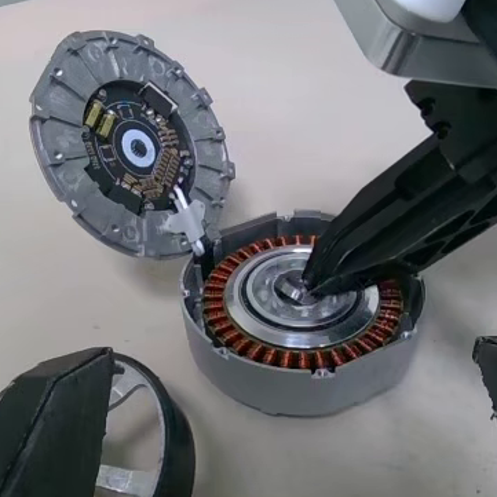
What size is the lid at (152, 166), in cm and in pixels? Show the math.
Physical span ≈ 8.8 cm
Opposite edges: (48, 63), (217, 231)
Span in the image = √((217 − 48)² + (231 − 63)²) = 238 px
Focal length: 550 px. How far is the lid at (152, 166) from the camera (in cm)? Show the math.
Distance from the camera = focal length × physical span / span in the image = 550 × 8.8 / 238 = 20.3 cm
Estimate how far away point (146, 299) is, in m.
0.235
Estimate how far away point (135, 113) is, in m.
0.214
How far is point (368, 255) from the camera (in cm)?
17.5
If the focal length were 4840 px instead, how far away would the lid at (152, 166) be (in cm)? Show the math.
Distance from the camera = focal length × physical span / span in the image = 4840 × 8.8 / 238 = 179.0 cm
